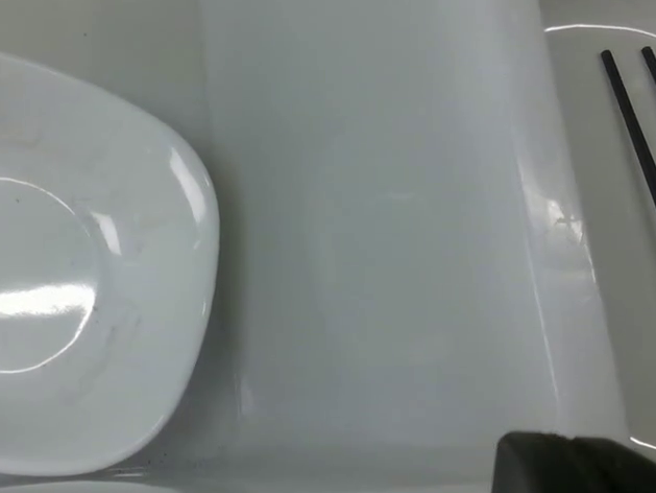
depth reading for the surface at (524,464) (cm):
10.8
camera proximity the surface at (428,260) vs the surface at (11,45):
surface at (428,260)
estimated depth of the surface at (148,423) (cm):
27.8
estimated depth of the surface at (287,406) (cm):
30.3
Euclidean the surface at (148,423)–the surface at (597,218) (cm):
22.9
viewer distance to the surface at (597,218) (cm):
42.1
estimated depth of the surface at (49,90) (cm):
29.0
